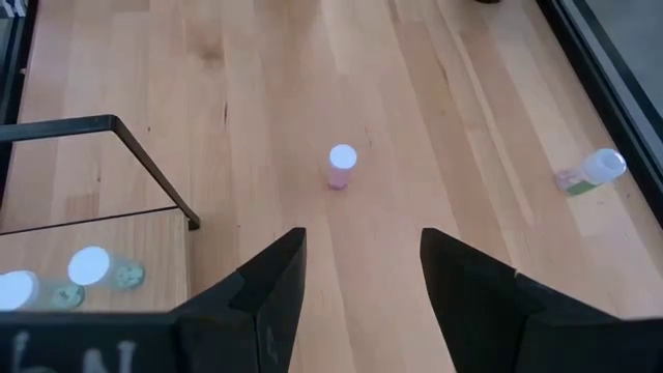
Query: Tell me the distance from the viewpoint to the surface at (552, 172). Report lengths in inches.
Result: 16.1 in
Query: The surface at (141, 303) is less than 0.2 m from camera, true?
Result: no
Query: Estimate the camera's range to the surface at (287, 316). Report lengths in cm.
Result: 8.6 cm
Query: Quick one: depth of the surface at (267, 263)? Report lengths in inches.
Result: 3.1 in
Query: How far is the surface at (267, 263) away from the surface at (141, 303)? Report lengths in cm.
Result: 25.9 cm
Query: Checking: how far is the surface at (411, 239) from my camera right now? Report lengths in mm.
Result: 365 mm
